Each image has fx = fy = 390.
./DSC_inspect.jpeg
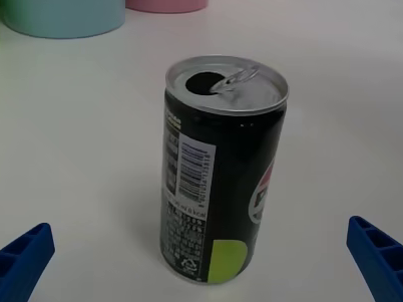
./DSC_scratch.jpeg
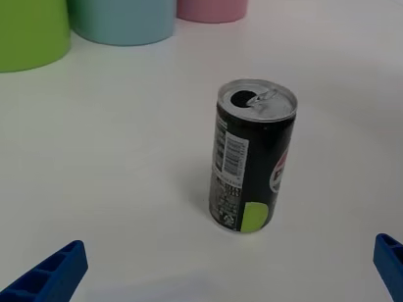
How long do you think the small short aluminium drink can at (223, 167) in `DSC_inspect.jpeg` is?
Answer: 11.3 centimeters
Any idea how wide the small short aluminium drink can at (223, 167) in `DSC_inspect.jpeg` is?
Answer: 4.8 centimeters
